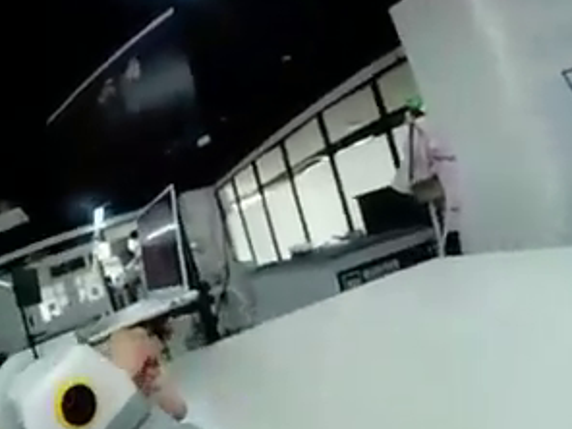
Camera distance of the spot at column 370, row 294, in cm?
99.6
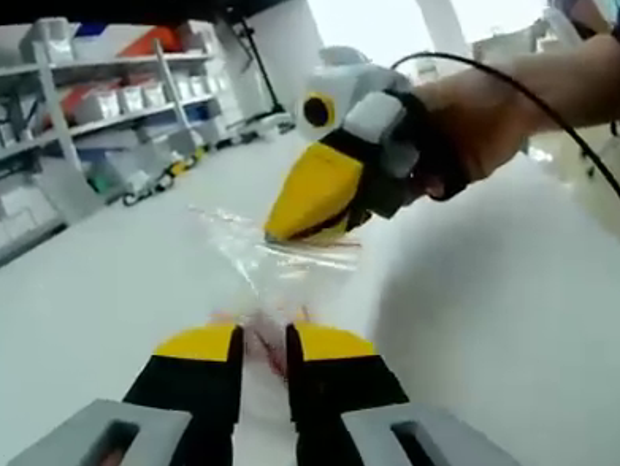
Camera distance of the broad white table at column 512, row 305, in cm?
16.0
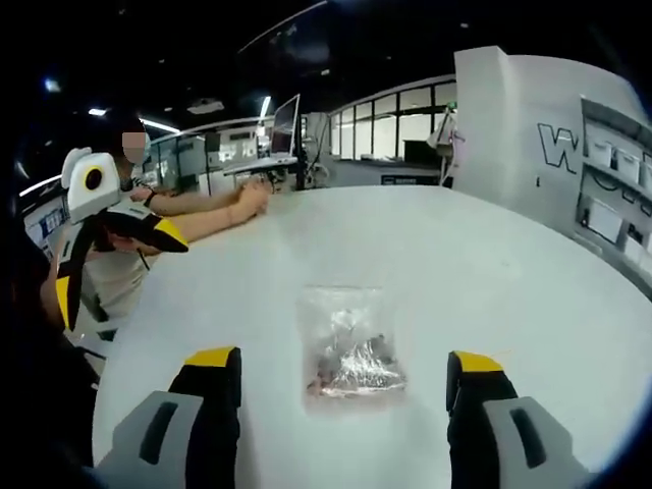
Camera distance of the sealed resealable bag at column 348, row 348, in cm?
17.5
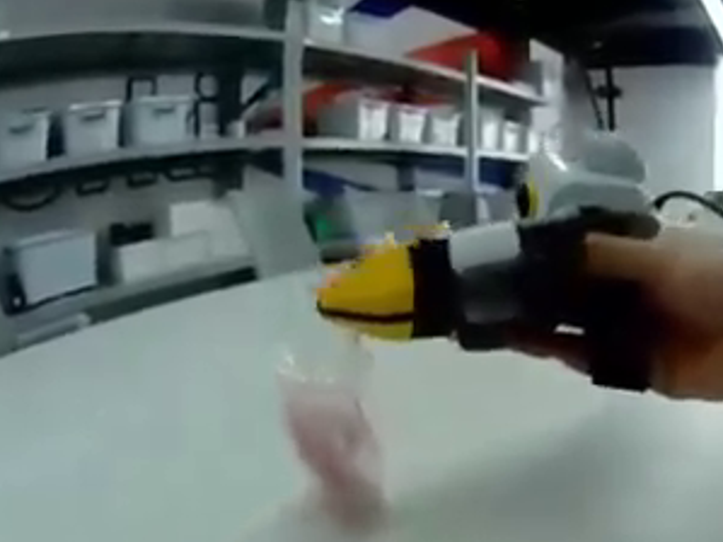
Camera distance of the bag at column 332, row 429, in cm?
22.7
